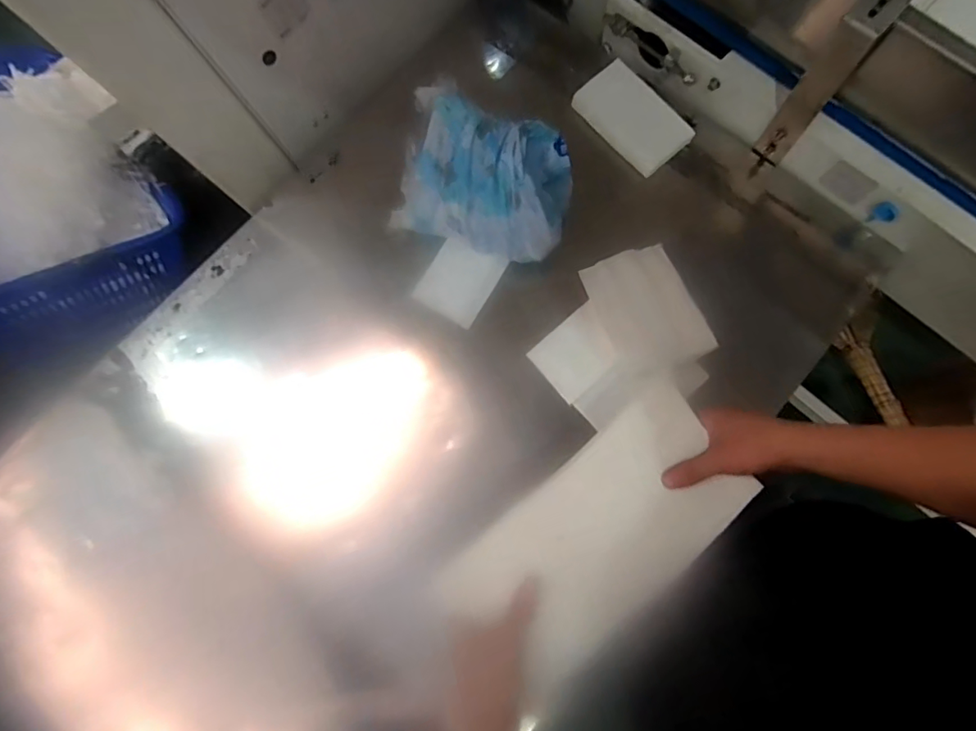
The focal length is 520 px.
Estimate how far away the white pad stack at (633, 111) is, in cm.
73.5
